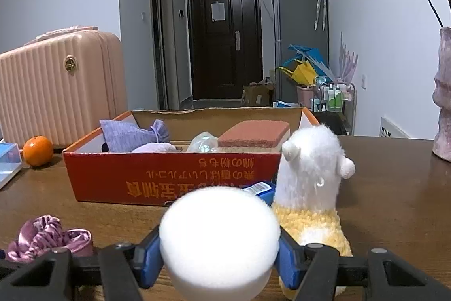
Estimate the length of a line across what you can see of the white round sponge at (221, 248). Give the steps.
Physical size: about 4.6 cm
Edges: (160, 248), (278, 248)
Apparent size = 278 - 160 = 118 px
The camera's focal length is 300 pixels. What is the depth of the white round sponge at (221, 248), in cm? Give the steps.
Depth = focal length * physical size / apparent size = 300 * 4.6 / 118 = 11.7 cm
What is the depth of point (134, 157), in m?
0.32
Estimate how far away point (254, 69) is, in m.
4.62
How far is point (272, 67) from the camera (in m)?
4.56
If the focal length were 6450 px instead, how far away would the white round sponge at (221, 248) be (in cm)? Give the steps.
Depth = focal length * physical size / apparent size = 6450 * 4.6 / 118 = 251.4 cm
